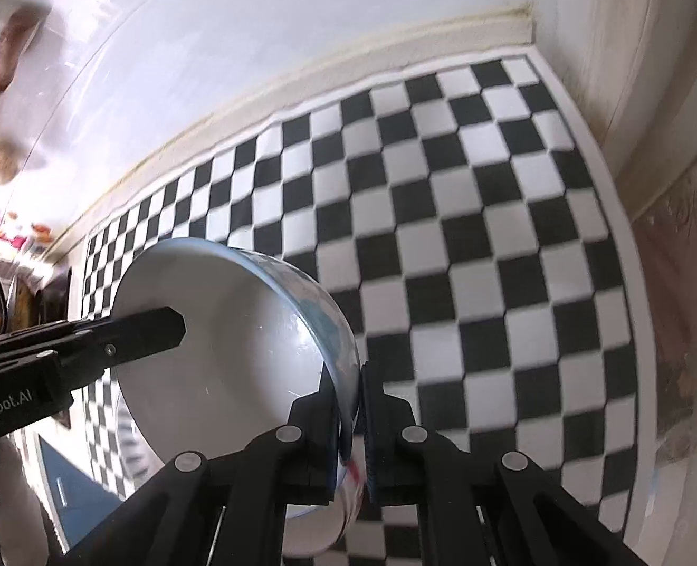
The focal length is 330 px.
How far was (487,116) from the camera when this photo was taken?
0.27m

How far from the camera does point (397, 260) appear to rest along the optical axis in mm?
284

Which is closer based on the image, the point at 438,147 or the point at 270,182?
the point at 438,147

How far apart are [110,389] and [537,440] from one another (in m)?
0.62

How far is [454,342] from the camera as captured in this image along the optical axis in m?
0.25

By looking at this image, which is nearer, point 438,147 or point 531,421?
point 531,421

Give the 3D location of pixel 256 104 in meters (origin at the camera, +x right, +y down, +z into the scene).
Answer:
(-0.119, -0.231, 0.366)

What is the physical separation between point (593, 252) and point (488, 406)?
15.7cm

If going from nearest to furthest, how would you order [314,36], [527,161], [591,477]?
[591,477] < [527,161] < [314,36]

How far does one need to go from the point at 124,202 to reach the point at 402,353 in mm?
589

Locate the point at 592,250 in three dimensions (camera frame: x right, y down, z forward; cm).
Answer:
(20.4, -2.8, 21.6)

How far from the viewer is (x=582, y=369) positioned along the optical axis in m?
0.20

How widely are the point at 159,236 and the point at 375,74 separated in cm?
38.3

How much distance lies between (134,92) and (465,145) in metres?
0.40

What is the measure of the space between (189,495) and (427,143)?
1.057 ft

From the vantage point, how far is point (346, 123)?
33.6cm

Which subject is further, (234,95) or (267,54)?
(234,95)

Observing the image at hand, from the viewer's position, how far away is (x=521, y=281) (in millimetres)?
239

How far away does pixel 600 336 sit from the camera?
202 mm

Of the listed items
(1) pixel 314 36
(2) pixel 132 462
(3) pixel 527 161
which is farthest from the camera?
(2) pixel 132 462

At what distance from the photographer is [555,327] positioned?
22.0 cm

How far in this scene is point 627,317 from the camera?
19.4cm

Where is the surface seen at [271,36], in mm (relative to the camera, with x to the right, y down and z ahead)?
(-84, -270, 274)
